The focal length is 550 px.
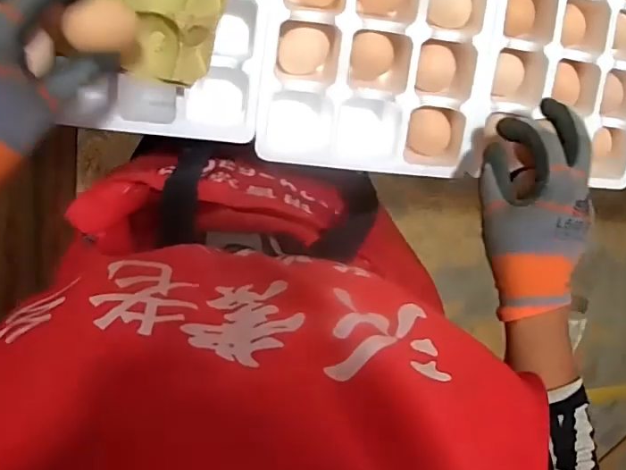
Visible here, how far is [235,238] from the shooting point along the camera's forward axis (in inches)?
14.23

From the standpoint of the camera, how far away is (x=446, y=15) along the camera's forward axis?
42.5 centimetres

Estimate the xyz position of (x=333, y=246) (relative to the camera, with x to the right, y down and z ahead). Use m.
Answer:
(0.014, 0.009, 0.394)

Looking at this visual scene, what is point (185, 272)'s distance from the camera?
0.921 ft

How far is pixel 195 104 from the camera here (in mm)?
466

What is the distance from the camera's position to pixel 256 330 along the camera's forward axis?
0.839 feet

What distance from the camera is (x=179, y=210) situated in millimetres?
379

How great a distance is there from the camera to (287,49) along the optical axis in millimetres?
440

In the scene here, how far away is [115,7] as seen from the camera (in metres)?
0.302

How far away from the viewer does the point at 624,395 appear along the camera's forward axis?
192.5 cm

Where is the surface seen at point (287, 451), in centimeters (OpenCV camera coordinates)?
(-1.0, 8.0, 19.1)
